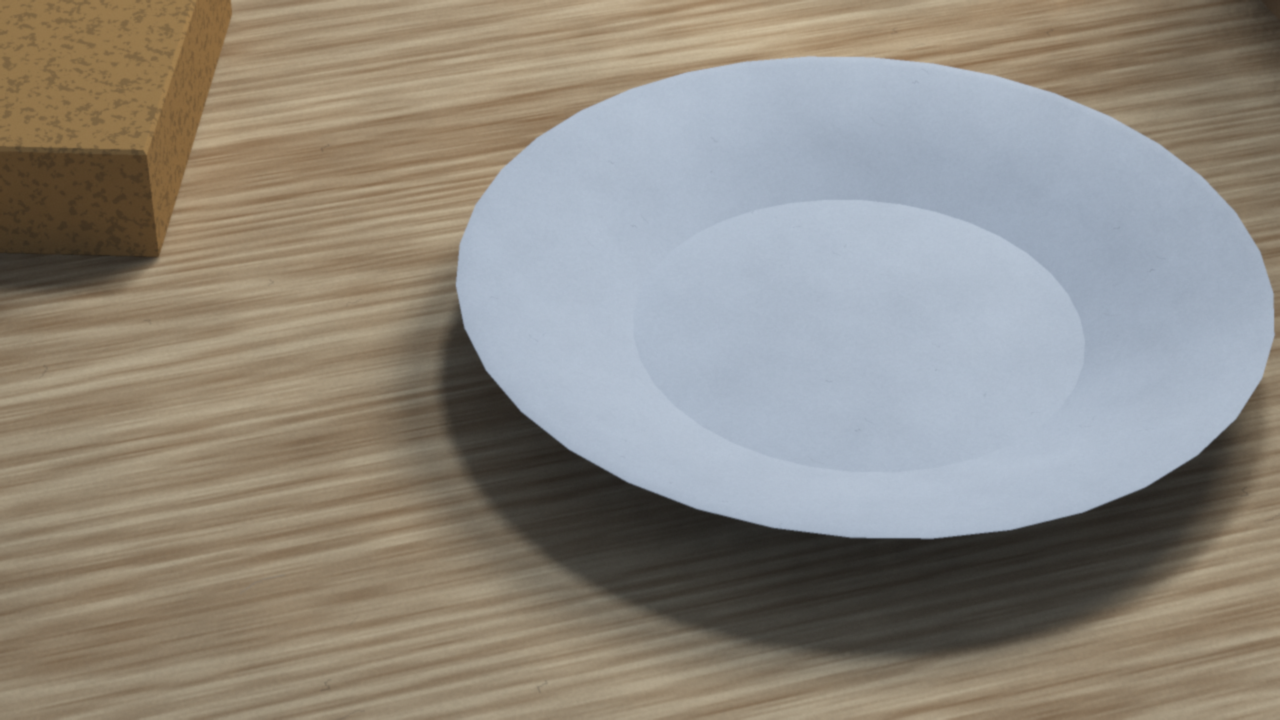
When the spot at pixel (317, 693) and the spot at pixel (451, 134) are compared by camera distance, the farther is the spot at pixel (451, 134).
The distance from the plate @ (865, 297) to the spot at pixel (786, 463) is 60 millimetres.
The plate @ (865, 297) has a depth from the camera of 565 millimetres.
Of the two, the spot at pixel (786, 463) and the spot at pixel (352, 38), the farther is the spot at pixel (352, 38).
Measured from the camera, the spot at pixel (491, 77) is 641 millimetres away.
Along the camera's viewing axis, the spot at pixel (369, 370) is 550 millimetres out.
